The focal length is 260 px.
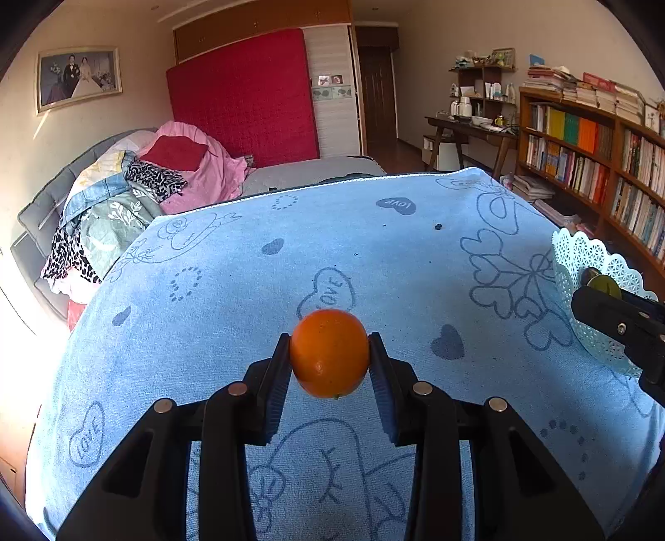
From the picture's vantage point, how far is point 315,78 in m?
2.502

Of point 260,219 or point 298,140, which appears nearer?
point 260,219

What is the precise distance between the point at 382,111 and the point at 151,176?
495.4 centimetres

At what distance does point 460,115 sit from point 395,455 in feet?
7.620

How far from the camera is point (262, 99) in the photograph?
235.6 cm

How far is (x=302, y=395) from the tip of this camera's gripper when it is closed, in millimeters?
76

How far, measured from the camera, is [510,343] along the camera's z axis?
0.182 metres

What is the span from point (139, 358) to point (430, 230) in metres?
0.391

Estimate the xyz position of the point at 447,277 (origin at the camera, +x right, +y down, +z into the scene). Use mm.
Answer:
(129, 3, 260)

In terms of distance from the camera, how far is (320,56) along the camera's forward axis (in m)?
2.311

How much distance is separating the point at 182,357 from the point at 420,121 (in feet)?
14.465

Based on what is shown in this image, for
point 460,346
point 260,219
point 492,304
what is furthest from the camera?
point 260,219

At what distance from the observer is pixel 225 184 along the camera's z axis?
1580 mm

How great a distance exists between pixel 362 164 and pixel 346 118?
152.4 centimetres

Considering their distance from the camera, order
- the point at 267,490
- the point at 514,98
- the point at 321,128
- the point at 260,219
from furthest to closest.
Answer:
the point at 321,128
the point at 514,98
the point at 260,219
the point at 267,490

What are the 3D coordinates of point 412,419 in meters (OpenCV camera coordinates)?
(0.025, 0.045, 0.068)

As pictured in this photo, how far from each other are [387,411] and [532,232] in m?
0.396

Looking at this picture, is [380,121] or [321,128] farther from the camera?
[380,121]

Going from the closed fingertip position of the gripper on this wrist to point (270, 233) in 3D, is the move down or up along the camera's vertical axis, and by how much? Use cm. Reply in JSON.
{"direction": "up", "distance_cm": 9.5}

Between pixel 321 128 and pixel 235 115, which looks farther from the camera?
pixel 321 128

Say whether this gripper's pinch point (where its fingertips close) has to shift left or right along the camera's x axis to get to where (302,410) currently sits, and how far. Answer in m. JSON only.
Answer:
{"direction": "left", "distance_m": 0.020}

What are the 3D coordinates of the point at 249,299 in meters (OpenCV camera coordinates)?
(-0.086, 0.026, 0.265)

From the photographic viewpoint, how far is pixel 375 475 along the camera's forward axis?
12.5 centimetres

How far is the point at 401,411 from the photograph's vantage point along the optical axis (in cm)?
7.0

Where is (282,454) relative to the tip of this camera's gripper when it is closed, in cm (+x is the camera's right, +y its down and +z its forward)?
(-3.2, 8.8, 1.1)

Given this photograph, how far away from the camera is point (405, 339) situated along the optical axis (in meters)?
0.208

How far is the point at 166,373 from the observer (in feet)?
0.620
